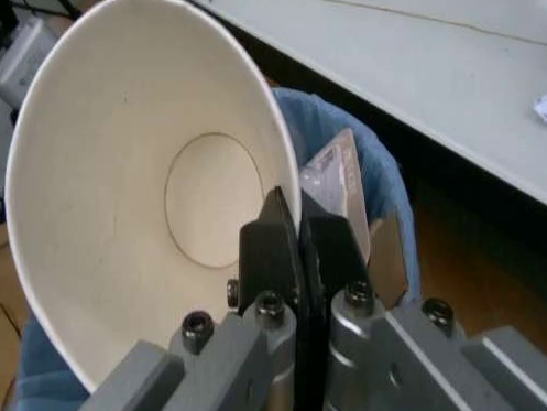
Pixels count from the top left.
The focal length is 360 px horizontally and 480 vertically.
<question>How much farther than the point at (88, 360) is the point at (512, 316) from the camera? Answer in a sentence.</question>
<answer>How much farther the point at (512, 316) is than the point at (88, 360) from the camera: 0.852 m.</answer>
<question>What's the camera's distance to the point at (185, 235)? Answer in a sentence.</question>
<answer>The camera sees the point at (185, 235) at a depth of 0.202 m.</answer>
<question>What's the distance to the point at (149, 55) from the camera position? Answer in a sentence.</question>
<answer>The point at (149, 55) sits 0.153 m from the camera.</answer>
<question>what is distance of the point at (400, 82) to the camera
Answer in a sentence.</question>
<answer>From the viewpoint of this photo, the point at (400, 82) is 0.265 m away.</answer>
<question>Tell me the distance from the viewpoint to the point at (323, 64). Answer in a sentence.</question>
<answer>Relative to the camera, the point at (323, 64) sits at a depth of 0.293 m.</answer>
<question>What's the straight distance from the point at (400, 82) over to the point at (436, 139)? Answer in a sentence.</question>
<answer>Measured point to point, the point at (400, 82) and the point at (436, 139) are 0.052 m apart.</answer>
